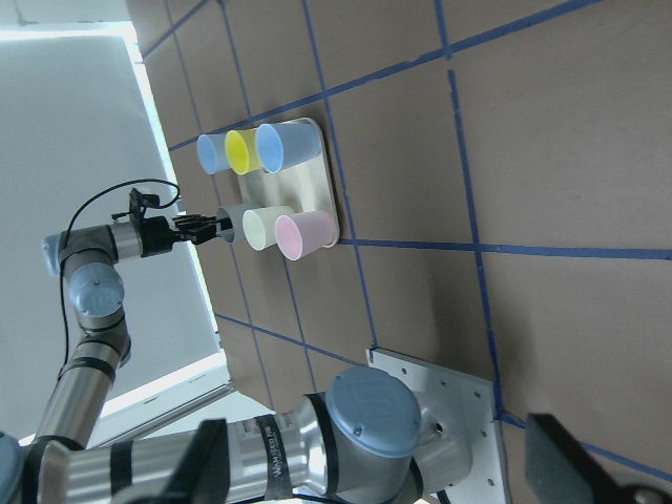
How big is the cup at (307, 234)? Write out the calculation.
Physical size ≈ 10.0 cm
Endpoints: (277, 239), (335, 230)
Apparent size = sqrt((335 - 277)^2 + (239 - 230)^2) = 59 px
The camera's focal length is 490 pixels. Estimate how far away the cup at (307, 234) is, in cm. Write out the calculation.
Distance from the camera = focal length * physical size / apparent size = 490 * 10.0 / 59 = 83.1 cm
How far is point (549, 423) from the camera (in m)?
0.14
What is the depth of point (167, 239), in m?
0.90
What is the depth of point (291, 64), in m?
0.80
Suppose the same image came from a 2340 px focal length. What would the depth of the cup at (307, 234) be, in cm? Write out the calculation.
Distance from the camera = focal length * physical size / apparent size = 2340 * 10.0 / 59 = 396.6 cm
